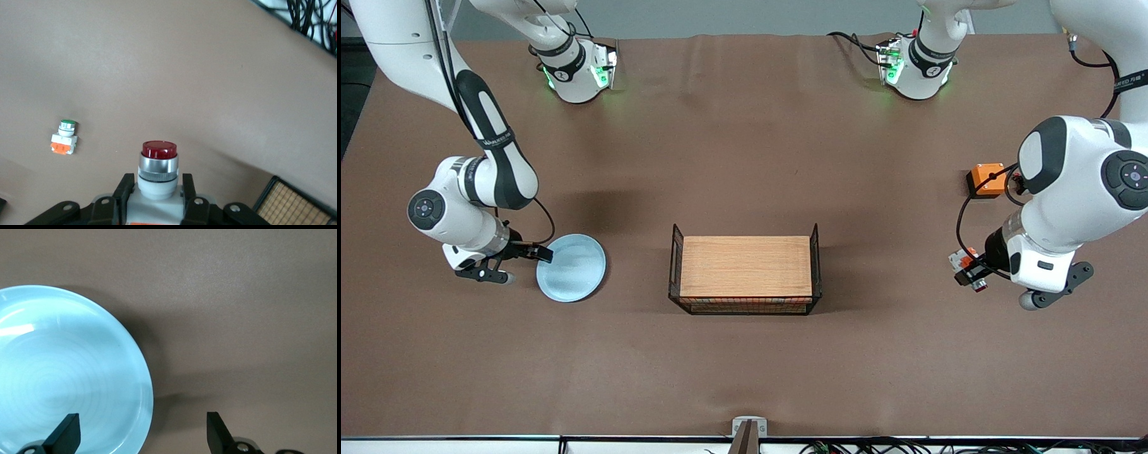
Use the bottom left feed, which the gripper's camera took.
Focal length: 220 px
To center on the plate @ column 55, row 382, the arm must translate left.
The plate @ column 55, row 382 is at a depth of 197 millimeters.
